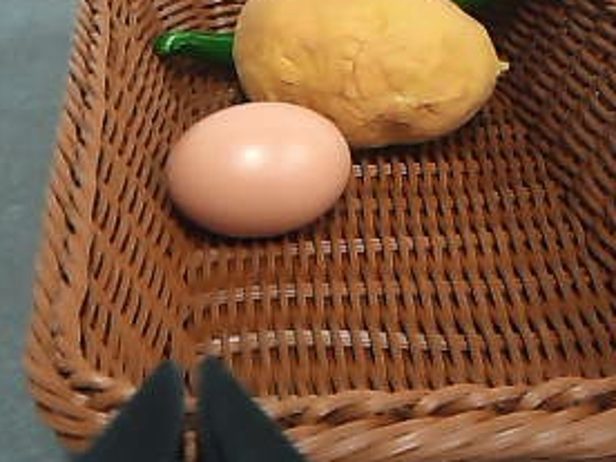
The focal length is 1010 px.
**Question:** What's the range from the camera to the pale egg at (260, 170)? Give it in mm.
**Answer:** 311

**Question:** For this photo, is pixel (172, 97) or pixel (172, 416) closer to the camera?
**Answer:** pixel (172, 416)

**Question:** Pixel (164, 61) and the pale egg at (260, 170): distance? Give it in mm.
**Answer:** 116

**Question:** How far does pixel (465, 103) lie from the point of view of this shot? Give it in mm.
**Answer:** 352

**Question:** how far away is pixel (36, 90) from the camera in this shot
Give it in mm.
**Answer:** 440

